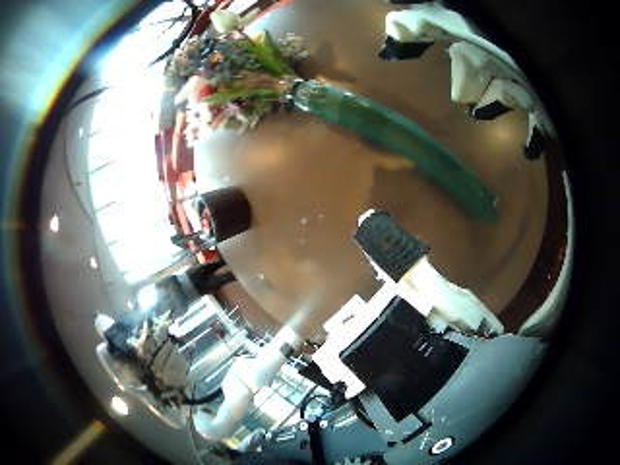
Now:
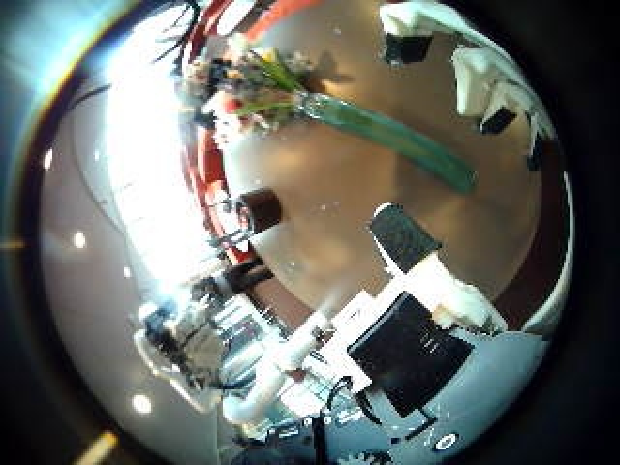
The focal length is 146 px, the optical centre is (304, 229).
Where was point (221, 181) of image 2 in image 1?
[192, 173]
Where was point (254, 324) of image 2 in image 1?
[221, 324]
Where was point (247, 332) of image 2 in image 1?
[213, 332]
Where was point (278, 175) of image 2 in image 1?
[250, 176]
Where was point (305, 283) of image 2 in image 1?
[273, 296]
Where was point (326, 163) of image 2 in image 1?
[309, 168]
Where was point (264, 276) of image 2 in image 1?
[231, 277]
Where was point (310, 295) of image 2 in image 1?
[279, 308]
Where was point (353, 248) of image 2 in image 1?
[331, 269]
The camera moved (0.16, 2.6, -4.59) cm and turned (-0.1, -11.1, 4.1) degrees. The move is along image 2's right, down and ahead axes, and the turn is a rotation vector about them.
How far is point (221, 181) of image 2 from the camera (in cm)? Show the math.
In image 1: (192, 173)
Lens distortion: too large to triangulate
Depth ≈ 160.6 cm
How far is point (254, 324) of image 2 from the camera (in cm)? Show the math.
In image 1: (221, 324)
Lens distortion: too large to triangulate
Depth ≈ 405.8 cm
